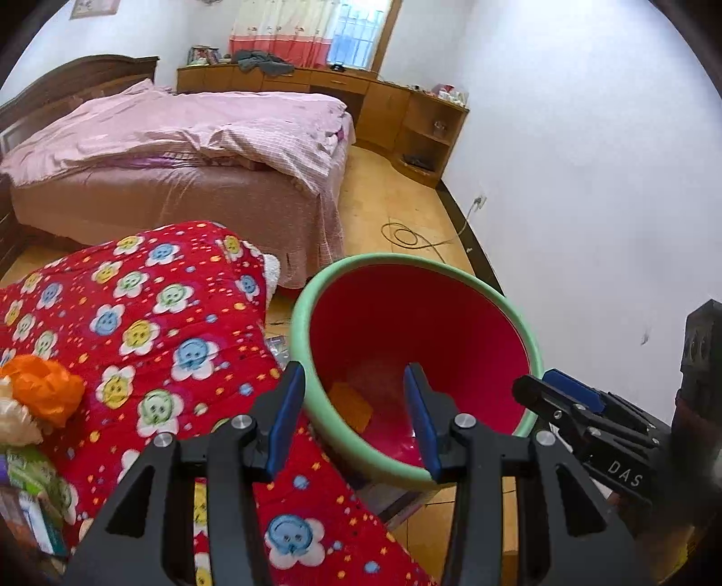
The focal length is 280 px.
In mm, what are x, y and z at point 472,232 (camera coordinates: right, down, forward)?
(705, -404, 1581)

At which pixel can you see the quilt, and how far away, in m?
(149,316), 0.194 m

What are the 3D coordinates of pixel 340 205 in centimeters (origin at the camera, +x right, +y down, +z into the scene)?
(-10.4, -56.1, 162.0)

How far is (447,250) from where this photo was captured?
61.36 inches

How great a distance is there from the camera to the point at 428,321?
1.168ft

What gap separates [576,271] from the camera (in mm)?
776

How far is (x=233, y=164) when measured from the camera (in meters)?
0.66

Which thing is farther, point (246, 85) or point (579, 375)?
point (246, 85)

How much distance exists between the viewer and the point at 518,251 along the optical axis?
1.14 metres

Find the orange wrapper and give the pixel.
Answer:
(43,390)

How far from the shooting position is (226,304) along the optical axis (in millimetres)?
228

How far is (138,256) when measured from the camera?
0.24 meters

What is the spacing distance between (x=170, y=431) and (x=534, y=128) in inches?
64.87

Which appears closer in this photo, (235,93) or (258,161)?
(258,161)

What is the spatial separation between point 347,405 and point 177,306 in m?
0.29

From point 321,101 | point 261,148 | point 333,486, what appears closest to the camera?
point 333,486

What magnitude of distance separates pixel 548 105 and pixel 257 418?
5.214ft

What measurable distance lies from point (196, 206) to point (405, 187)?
1.82 metres

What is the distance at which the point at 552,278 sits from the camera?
907 mm
